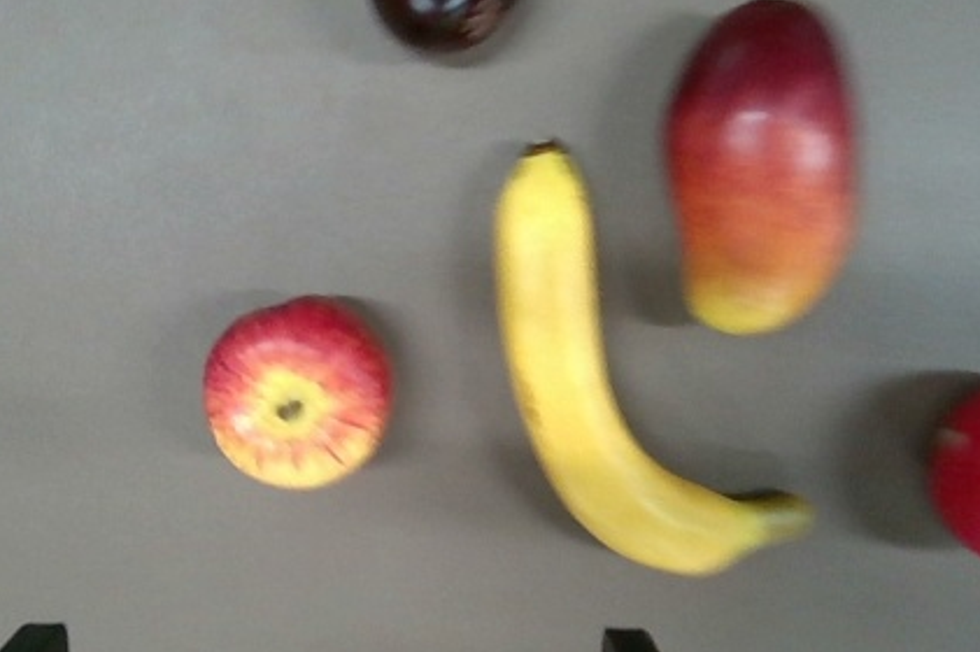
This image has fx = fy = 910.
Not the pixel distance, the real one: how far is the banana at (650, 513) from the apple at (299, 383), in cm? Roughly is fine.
15
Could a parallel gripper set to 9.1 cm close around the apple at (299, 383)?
yes
